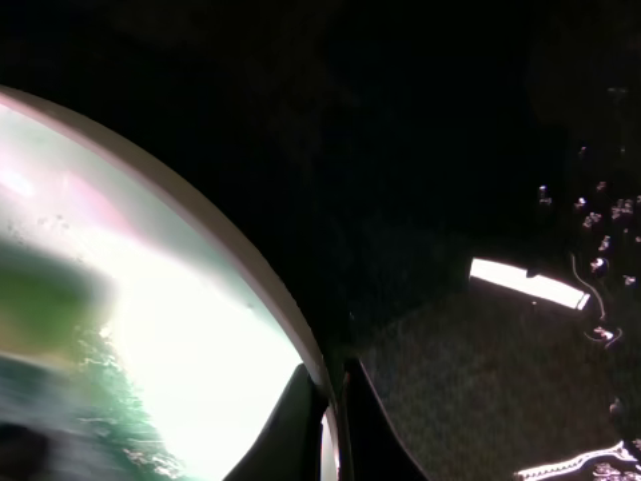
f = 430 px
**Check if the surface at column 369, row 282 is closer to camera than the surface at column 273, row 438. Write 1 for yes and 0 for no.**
0

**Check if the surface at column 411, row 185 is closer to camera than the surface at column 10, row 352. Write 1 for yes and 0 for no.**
1

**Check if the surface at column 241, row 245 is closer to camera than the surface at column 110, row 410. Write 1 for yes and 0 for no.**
1

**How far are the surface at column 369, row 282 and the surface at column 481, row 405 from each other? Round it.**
approx. 0.04 m

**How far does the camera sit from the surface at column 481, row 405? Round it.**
approx. 0.11 m

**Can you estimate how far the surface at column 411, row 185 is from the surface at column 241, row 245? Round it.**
approx. 0.04 m

